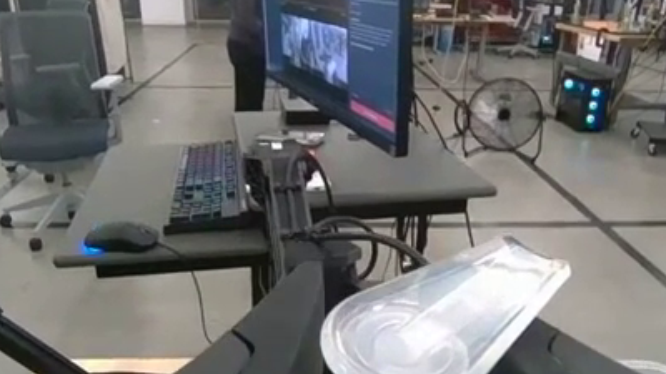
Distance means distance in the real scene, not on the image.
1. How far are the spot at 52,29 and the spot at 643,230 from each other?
Best guess: 3.8 metres.
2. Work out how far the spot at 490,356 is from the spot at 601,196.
I get 4.3 metres.
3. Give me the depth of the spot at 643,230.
I'd say 3.4 metres.
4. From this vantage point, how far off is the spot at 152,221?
The camera is 1.1 metres from the spot at 152,221.
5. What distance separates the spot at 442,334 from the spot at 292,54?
It's about 1.2 metres.
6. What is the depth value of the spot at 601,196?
I'd say 3.9 metres.
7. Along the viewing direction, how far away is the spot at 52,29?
That's 3.2 metres.
